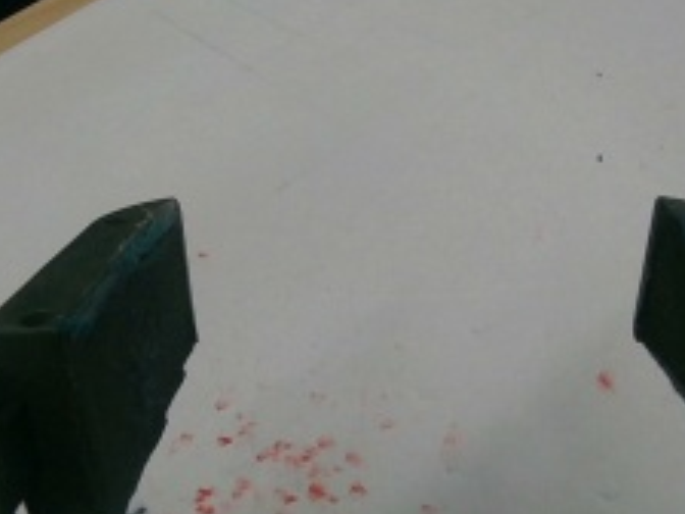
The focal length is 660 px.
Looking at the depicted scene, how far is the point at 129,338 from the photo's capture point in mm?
89

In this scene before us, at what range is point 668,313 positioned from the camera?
0.098m

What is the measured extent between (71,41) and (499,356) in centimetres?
29.9

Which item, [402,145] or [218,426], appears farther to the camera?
[402,145]

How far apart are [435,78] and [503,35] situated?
0.116 feet

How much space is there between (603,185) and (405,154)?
69mm

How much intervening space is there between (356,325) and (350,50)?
14.5cm

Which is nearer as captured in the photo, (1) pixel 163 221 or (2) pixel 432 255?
(1) pixel 163 221

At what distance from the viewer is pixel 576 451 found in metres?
0.150

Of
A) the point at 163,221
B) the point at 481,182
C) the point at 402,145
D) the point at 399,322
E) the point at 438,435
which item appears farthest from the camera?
the point at 402,145

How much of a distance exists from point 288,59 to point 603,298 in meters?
0.180

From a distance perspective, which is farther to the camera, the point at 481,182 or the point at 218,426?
the point at 481,182

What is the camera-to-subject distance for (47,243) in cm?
25.2

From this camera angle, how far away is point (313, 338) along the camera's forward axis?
19.2cm

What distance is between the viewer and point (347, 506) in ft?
0.514

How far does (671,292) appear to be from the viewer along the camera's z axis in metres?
0.098

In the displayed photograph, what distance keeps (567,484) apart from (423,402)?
4.1 centimetres

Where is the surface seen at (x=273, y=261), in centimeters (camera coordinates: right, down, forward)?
(-2.2, 0.2, 21.6)

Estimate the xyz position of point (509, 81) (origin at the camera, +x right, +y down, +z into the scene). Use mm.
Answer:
(62, -65, 246)

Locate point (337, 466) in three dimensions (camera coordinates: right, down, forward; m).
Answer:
(-0.001, 0.052, 0.164)

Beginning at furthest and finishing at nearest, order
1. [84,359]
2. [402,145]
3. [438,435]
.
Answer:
[402,145], [438,435], [84,359]

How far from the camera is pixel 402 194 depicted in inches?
8.73

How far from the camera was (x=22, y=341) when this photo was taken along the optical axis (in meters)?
0.074
